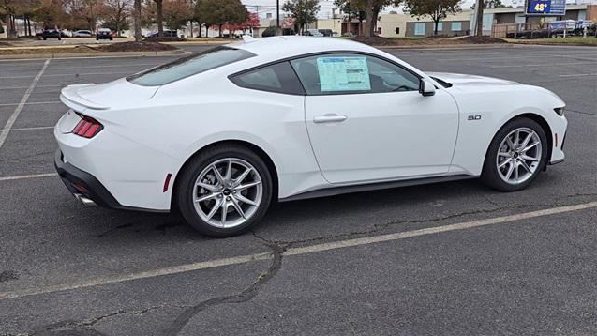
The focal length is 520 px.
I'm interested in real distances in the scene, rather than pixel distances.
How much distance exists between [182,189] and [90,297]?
1007mm

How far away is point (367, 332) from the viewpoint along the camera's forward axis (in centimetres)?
290

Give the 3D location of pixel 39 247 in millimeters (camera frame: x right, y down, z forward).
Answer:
(-1961, 600, 3965)

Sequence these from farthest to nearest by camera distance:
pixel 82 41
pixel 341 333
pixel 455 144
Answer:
pixel 82 41 > pixel 455 144 > pixel 341 333

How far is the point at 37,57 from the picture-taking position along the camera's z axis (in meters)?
22.9

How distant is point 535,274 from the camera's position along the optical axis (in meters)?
3.55

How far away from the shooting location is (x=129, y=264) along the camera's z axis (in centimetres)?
371

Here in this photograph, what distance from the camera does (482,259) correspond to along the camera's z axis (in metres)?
3.77

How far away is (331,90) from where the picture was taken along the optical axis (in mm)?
4360

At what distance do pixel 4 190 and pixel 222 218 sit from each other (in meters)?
2.64

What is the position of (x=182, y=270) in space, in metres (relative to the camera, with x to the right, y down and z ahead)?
(-0.80, 0.71, 3.62)

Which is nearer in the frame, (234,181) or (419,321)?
(419,321)

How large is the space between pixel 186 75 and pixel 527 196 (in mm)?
3389

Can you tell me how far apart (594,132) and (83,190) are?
7.21m

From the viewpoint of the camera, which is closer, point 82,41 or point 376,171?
point 376,171

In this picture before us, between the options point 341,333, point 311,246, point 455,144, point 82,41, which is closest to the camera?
point 341,333

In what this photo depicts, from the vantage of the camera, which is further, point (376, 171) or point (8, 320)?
point (376, 171)

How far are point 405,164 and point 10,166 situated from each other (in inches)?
180

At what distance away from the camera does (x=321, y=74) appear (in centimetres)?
439

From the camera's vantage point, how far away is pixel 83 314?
3.07 meters

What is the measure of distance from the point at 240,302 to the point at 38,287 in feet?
4.36

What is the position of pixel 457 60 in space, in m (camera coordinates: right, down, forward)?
(6.47, -4.36, 21.27)

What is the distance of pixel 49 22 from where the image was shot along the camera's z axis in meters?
64.1
